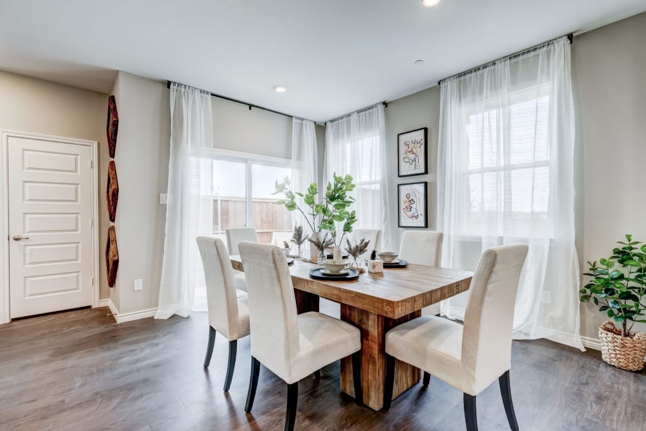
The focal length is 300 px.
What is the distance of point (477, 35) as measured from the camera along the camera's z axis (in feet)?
8.29

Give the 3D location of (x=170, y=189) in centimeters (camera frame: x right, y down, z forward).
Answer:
(-171, -29, 336)

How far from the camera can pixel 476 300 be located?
1.33 metres

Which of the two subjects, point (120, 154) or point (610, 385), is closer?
point (610, 385)

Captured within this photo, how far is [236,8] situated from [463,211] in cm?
279

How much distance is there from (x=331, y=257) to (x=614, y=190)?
7.60 feet

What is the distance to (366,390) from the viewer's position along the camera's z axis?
1761 mm

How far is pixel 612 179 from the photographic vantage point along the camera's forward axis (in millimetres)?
2404

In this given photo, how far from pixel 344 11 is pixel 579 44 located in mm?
2052

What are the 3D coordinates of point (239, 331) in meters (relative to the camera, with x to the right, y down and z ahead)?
(-0.54, 0.75, 1.94)

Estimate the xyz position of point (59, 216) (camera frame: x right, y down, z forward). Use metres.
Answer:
(-3.01, 0.01, 3.43)

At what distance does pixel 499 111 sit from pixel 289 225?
10.2 feet

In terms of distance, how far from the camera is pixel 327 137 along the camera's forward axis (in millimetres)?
4867

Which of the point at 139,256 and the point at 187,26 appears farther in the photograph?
the point at 139,256

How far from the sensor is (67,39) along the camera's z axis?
255cm

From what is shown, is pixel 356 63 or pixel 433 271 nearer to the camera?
pixel 433 271

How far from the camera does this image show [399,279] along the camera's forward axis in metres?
1.82

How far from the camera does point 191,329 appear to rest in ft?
9.71

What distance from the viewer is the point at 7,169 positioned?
3141 mm

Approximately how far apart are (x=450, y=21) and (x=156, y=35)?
2393mm

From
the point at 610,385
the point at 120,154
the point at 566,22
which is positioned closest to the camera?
the point at 610,385

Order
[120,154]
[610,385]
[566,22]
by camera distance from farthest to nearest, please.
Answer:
[120,154]
[566,22]
[610,385]

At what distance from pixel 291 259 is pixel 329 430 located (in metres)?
1.23
